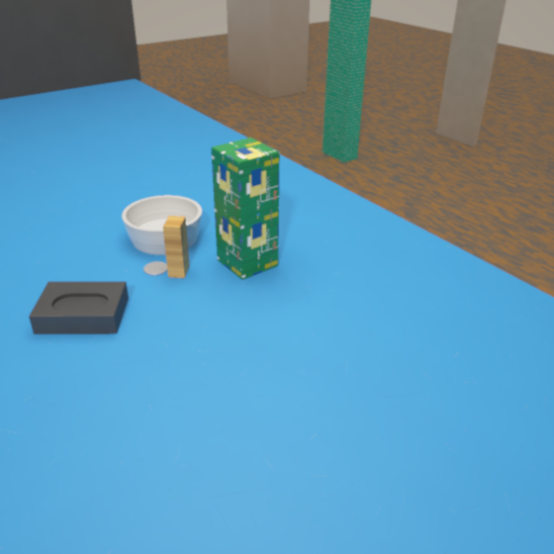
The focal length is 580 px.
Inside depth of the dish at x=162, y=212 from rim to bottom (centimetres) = 2.5
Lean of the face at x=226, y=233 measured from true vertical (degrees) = 0
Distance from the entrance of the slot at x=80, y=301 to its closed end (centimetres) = 0.4
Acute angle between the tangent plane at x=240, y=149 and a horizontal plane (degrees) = 0
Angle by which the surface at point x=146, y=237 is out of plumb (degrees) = 10
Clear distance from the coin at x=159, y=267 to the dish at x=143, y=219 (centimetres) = 1.5
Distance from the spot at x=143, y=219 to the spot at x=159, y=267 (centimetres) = 9.1
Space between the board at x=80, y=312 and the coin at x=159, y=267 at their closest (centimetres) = 4.2
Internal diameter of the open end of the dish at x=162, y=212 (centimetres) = 7.6
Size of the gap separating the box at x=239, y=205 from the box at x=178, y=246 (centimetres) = 2.9
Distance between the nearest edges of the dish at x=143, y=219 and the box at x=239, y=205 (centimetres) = 3.5
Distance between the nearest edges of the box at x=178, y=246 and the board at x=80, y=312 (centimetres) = 4.7
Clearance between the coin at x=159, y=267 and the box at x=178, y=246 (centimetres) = 0.4
